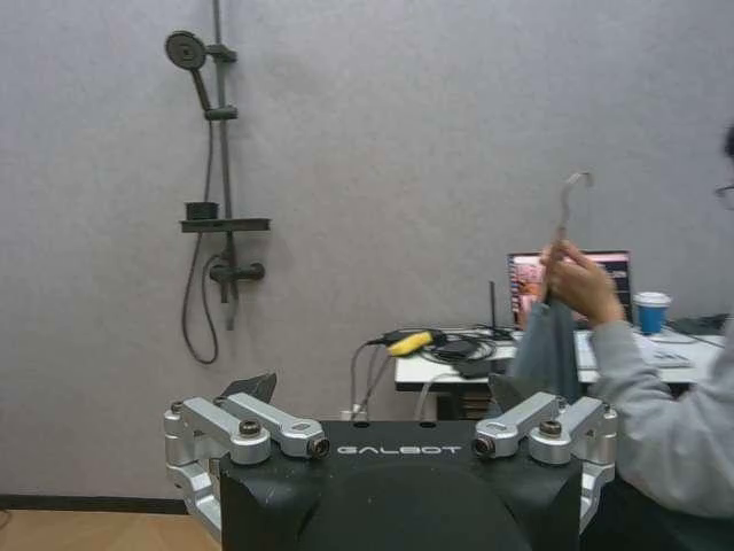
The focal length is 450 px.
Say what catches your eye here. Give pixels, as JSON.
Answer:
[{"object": "cloth", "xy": [549, 341]}]

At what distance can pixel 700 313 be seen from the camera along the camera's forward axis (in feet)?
4.67

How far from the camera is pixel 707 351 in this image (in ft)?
3.81

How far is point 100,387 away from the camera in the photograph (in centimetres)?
168.4

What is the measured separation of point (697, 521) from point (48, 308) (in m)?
1.94

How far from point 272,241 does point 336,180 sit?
30.0 cm

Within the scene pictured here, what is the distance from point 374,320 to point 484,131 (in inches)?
27.88

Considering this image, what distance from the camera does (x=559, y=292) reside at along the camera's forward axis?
70.8cm

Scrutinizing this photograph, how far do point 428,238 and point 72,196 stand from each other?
1.27 metres

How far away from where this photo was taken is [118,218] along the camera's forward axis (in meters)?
1.59

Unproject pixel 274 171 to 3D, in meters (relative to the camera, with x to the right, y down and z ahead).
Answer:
(-0.294, -0.361, 1.508)

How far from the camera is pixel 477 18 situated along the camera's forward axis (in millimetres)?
1377

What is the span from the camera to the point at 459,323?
59.36 inches

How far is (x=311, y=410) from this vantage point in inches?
62.99

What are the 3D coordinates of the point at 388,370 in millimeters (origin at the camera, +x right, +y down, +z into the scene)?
(86, 307, 1531)
